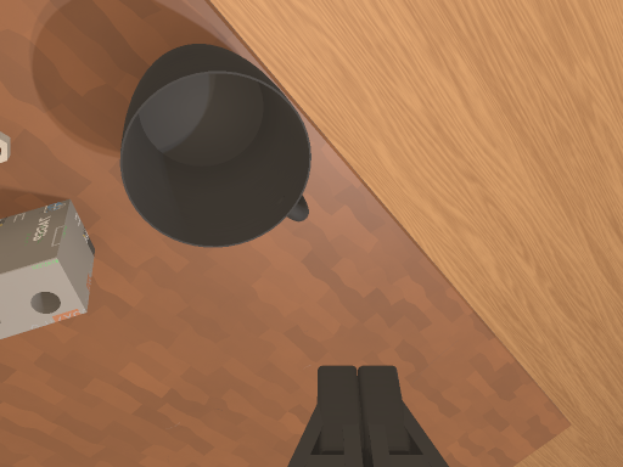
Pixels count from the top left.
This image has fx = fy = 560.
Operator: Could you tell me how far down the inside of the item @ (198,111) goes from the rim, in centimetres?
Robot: 9.5 cm
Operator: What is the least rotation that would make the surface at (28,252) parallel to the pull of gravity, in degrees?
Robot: 0°
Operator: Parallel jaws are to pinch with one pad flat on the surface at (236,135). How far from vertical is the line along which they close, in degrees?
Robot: 0°
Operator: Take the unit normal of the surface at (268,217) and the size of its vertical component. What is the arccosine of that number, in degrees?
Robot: 89°
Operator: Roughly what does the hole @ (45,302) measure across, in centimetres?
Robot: 1.6 cm
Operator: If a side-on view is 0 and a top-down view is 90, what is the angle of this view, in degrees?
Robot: 56°
